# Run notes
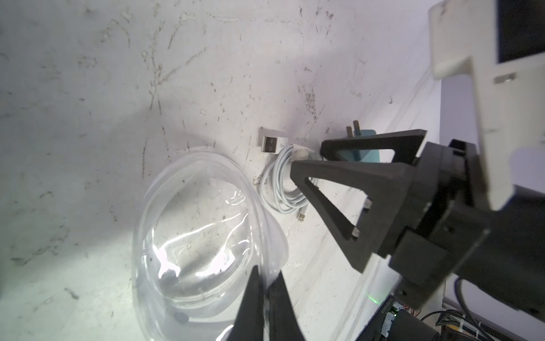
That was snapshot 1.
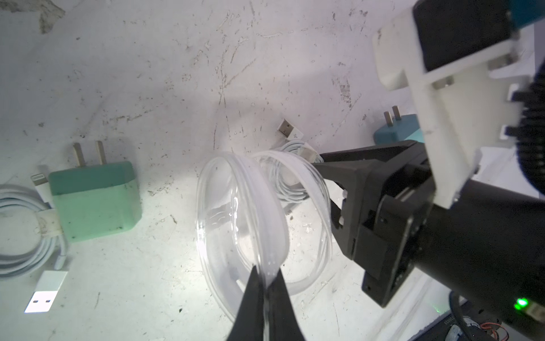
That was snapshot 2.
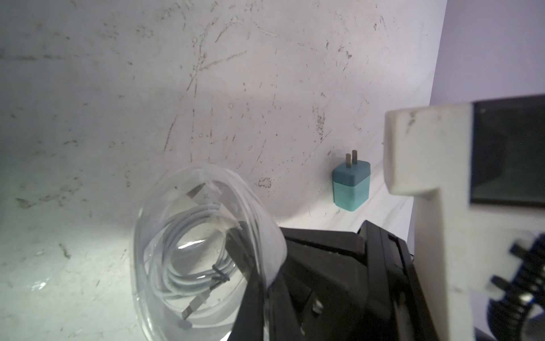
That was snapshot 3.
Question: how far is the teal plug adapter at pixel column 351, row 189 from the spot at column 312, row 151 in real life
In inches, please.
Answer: 2.4 in.

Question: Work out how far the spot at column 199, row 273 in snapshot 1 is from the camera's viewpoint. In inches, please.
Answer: 5.5 in.

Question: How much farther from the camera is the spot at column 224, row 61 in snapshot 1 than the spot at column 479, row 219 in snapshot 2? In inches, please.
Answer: 1.7 in.

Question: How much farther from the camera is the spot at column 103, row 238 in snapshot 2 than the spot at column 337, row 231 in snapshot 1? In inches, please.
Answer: 0.9 in.

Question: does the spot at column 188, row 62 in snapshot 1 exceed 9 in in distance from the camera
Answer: No.

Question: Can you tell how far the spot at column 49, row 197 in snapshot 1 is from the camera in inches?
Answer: 3.7 in.

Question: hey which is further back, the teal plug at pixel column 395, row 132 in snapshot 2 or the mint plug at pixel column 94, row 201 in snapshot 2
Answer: The teal plug.

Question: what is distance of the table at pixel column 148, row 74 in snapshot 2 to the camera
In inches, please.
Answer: 6.0 in.

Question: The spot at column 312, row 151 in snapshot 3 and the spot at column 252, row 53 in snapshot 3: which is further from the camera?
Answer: The spot at column 312, row 151 in snapshot 3.

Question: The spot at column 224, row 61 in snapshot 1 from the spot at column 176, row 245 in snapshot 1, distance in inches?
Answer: 4.8 in.

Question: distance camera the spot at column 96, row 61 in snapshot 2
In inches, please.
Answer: 5.6 in.

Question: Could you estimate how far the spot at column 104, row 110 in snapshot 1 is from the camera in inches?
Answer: 4.0 in.

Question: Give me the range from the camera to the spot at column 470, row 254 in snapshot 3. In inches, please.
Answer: 2.6 in.

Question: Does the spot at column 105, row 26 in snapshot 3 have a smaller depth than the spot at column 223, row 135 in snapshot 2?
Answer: Yes.

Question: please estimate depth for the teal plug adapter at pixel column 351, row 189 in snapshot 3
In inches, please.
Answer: 8.3 in.

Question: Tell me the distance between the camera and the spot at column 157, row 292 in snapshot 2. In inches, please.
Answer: 6.6 in.

